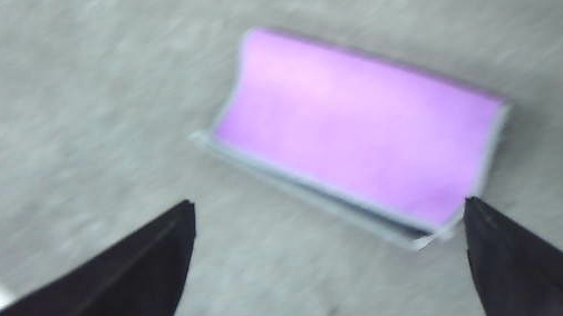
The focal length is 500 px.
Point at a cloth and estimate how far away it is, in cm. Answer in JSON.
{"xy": [358, 131], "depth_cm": 40.8}
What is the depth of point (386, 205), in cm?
38.2
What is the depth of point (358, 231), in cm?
39.0
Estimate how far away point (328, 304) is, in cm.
37.8
